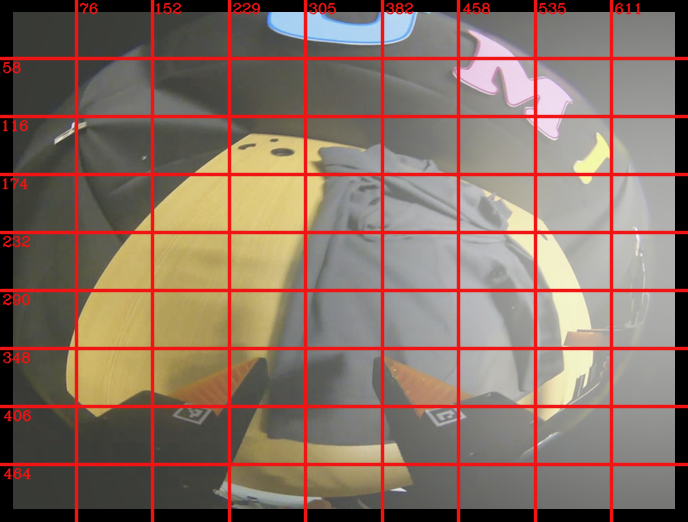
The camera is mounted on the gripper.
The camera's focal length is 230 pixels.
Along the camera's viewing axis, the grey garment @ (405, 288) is 23.8 cm out.
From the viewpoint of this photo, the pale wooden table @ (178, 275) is 19.3 cm away.
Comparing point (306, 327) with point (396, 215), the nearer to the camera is point (306, 327).
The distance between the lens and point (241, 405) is 7.8 cm.
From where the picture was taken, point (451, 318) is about 22.4 cm away.
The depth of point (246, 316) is 18.5 cm.
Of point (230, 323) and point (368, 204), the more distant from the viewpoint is point (368, 204).
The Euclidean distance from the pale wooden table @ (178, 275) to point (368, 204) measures 25.5 cm.
